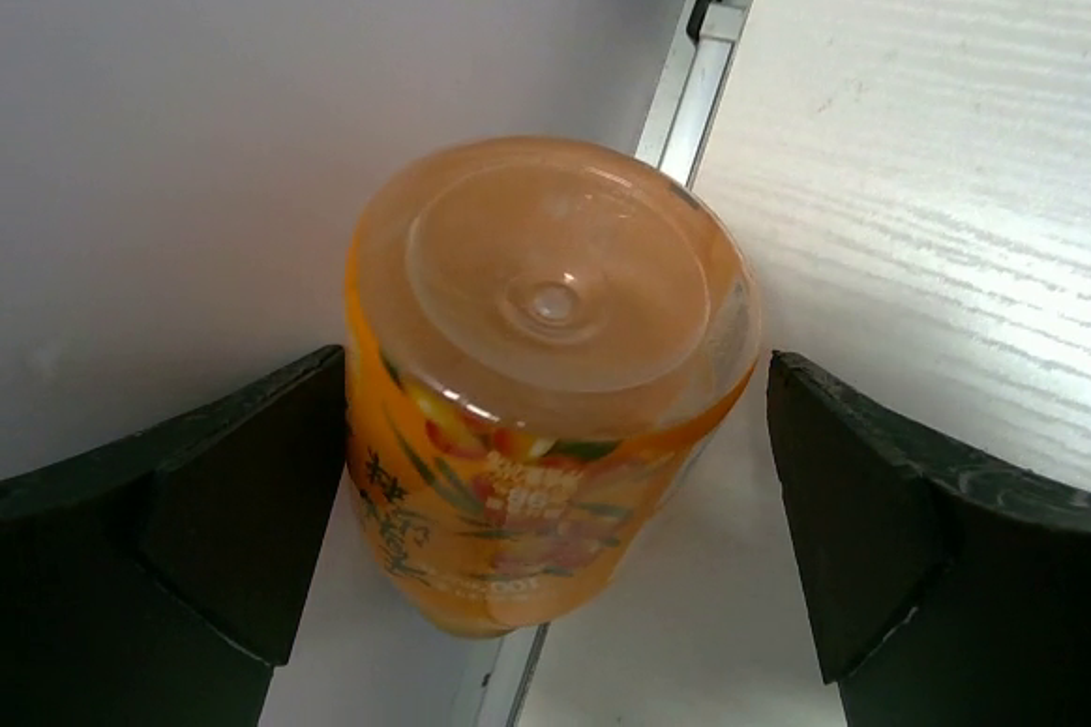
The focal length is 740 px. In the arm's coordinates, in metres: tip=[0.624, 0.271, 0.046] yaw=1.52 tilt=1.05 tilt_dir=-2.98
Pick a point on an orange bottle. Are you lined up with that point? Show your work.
Orange bottle: pixel (552, 310)
Going straight down, the gripper lands at: (559, 367)
Error right in the picture ≈ 0.011 m
Error up in the picture ≈ 0.010 m
Picture right, in the arm's axes = (cos(yaw), sin(yaw)) = (cos(1.52), sin(1.52)) = (0.051, 0.999)
Picture up, in the arm's axes = (-sin(yaw), cos(yaw)) = (-0.999, 0.051)
Move = error right · picture right + error up · picture up = 0.011 · (0.051, 0.999) + 0.010 · (-0.999, 0.051) = (-0.009, 0.011) m
Goal = tip + move = (0.624, 0.271) + (-0.009, 0.011) = (0.615, 0.282) m
Length of the move = √((-0.009)² + 0.011²) = 0.014 m
Lined up (within 0.02 m)? 0.014 < 0.02, so yes
